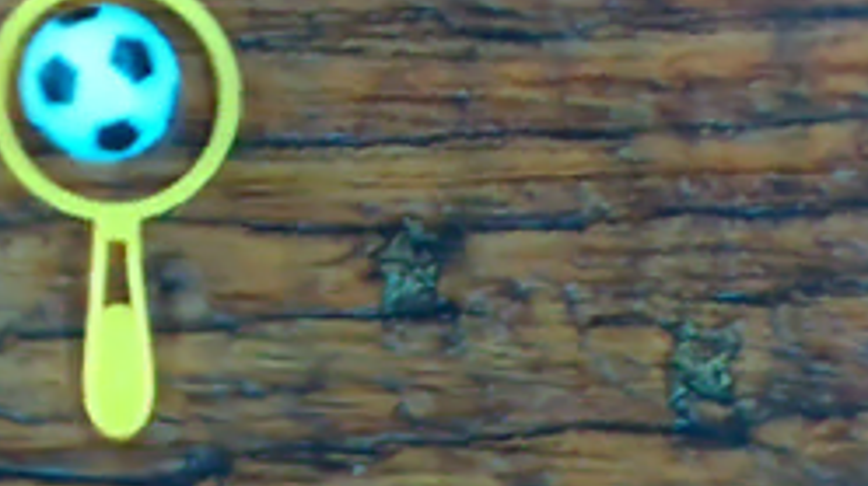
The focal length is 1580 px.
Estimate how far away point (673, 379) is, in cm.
39.0
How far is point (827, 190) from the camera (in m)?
0.391
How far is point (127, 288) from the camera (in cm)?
38.4
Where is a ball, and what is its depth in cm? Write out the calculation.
Pixel: (99, 71)
Edge pixels: (99, 5), (99, 162)
Size in pixels = 162 - 5 = 157 px
Physical size ≈ 3.5 cm
Depth = focal length · physical size / size in pixels = 1580 · 3.5 / 157 = 35.2 cm
